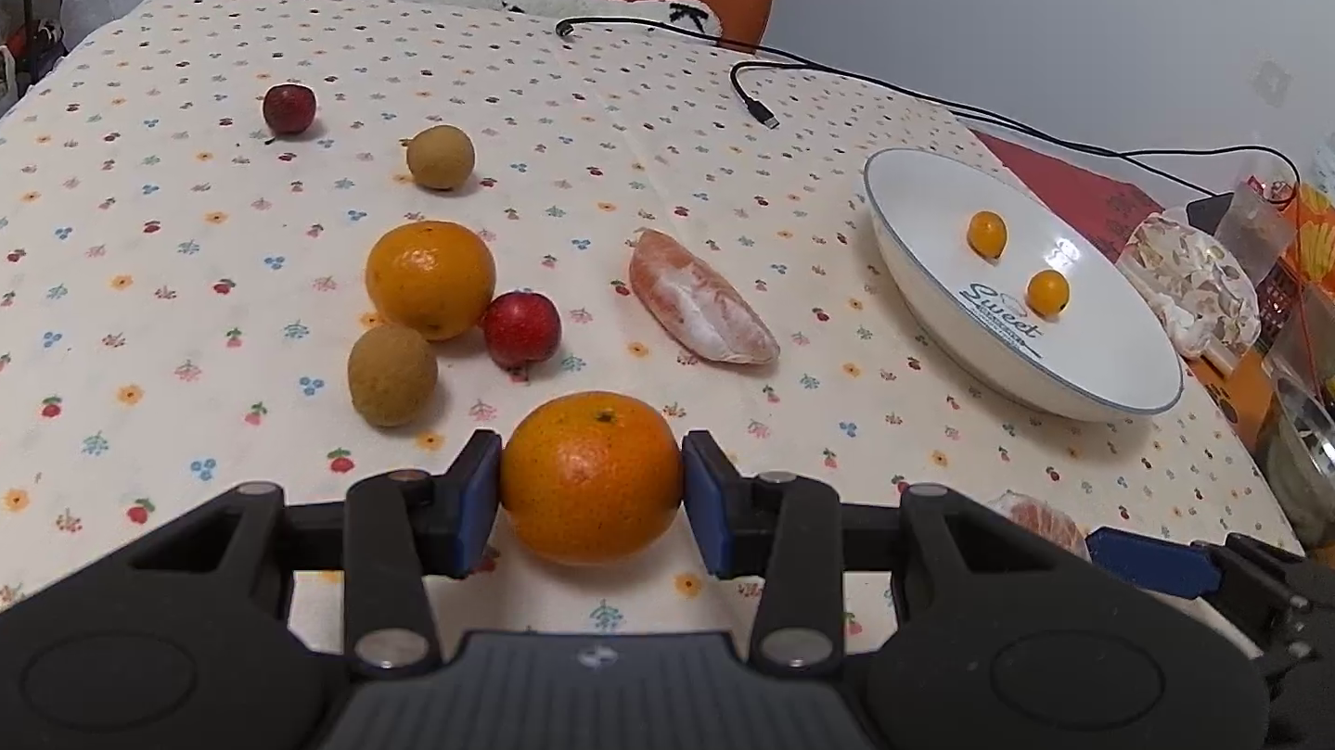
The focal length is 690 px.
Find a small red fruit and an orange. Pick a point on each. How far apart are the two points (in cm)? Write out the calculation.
Small red fruit: pixel (521, 322), depth: about 20.0 cm
Orange: pixel (589, 468), depth: about 13.5 cm
Gap across the image: about 3.3 cm
Depth gap = 20.0 - 13.5 = 6.5 cm
Straight-line distance = sqrt(gap across the image^2 + depth gap^2) = sqrt(3.3^2 + 6.5^2) = 7.3 cm
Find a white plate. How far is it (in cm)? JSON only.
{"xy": [1104, 360], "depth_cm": 29.7}
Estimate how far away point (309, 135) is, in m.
0.29
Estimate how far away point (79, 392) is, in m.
0.15
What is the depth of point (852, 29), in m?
1.42
